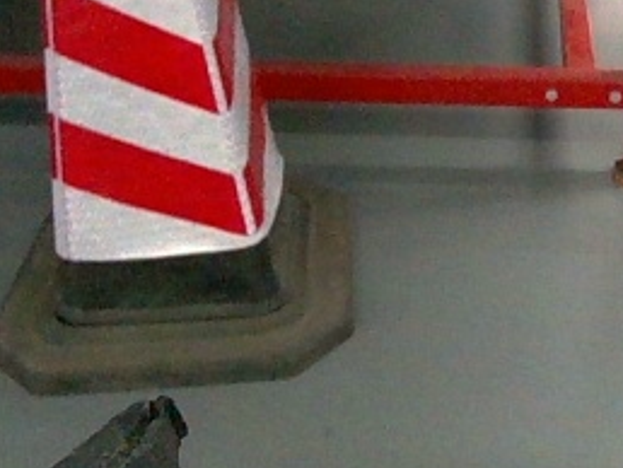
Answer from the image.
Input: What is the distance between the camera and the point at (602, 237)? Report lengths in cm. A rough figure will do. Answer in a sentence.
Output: The point at (602, 237) sits 115 cm from the camera.
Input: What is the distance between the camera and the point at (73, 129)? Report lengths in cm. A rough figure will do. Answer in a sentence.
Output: The point at (73, 129) sits 96 cm from the camera.
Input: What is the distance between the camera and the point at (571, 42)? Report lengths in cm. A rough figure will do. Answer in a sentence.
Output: The point at (571, 42) sits 132 cm from the camera.
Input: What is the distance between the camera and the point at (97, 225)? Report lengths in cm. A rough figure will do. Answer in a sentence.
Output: The point at (97, 225) sits 100 cm from the camera.
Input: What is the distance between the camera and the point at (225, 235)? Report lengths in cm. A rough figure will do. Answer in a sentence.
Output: The point at (225, 235) sits 100 cm from the camera.
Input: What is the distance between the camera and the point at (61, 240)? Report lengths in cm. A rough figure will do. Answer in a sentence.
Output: The point at (61, 240) sits 102 cm from the camera.
